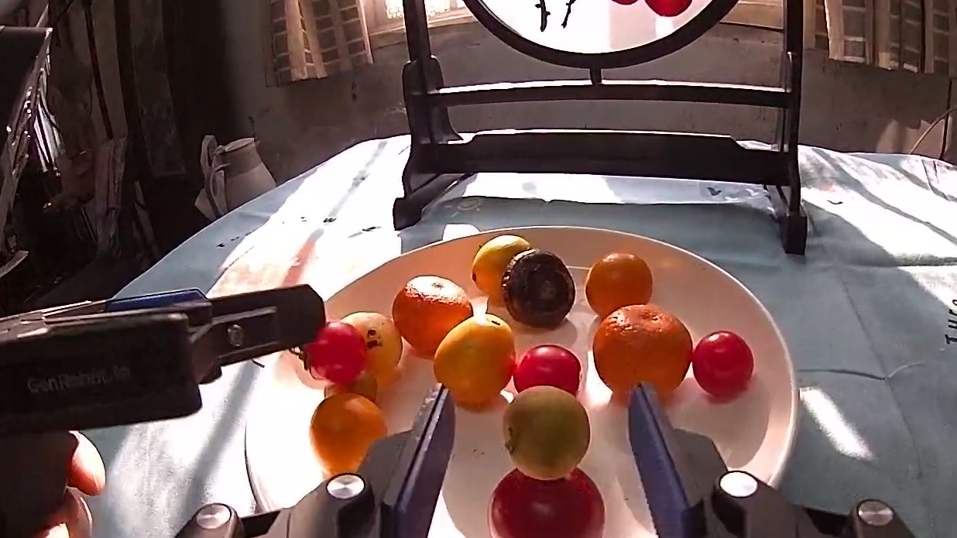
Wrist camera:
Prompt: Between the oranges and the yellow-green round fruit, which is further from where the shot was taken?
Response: The oranges.

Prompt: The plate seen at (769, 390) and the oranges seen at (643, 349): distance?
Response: 59 mm.

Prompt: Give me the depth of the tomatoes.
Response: 132 mm.

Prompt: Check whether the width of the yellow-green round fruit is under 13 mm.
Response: No.

